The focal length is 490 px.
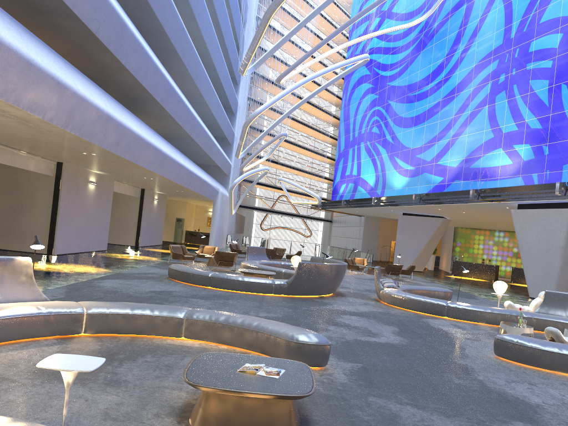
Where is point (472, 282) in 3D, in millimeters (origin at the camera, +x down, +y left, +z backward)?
(3156, -11374, -29693)

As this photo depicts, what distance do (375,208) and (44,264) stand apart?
25.2 metres

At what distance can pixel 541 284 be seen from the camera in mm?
21482

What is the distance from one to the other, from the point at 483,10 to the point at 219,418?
28.4 m

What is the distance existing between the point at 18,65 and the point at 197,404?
6.95 meters

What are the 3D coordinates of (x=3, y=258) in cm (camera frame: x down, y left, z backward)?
(39, 376, -657)

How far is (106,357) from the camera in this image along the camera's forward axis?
19.2ft

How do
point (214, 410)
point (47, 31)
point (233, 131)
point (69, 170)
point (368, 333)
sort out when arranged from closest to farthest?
1. point (214, 410)
2. point (368, 333)
3. point (47, 31)
4. point (69, 170)
5. point (233, 131)

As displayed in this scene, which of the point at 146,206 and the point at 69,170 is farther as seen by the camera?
the point at 146,206

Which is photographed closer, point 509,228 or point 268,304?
point 268,304

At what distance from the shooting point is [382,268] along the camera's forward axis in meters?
25.0

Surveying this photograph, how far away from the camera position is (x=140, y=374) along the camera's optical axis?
17.6 feet

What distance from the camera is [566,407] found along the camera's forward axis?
5818 millimetres

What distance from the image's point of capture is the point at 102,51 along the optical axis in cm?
1534

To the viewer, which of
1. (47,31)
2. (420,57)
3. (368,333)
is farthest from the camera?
(420,57)

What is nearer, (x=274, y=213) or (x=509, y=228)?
(x=509, y=228)

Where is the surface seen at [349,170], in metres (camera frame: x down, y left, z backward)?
(-4.93, -5.43, -40.94)

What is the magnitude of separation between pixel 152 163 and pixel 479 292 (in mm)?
15367

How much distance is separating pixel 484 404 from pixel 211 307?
19.9 ft

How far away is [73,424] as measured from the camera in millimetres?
3936

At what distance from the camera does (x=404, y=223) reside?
3567 cm

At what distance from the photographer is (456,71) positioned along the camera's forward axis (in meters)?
28.2

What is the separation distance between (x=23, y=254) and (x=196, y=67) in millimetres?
11400
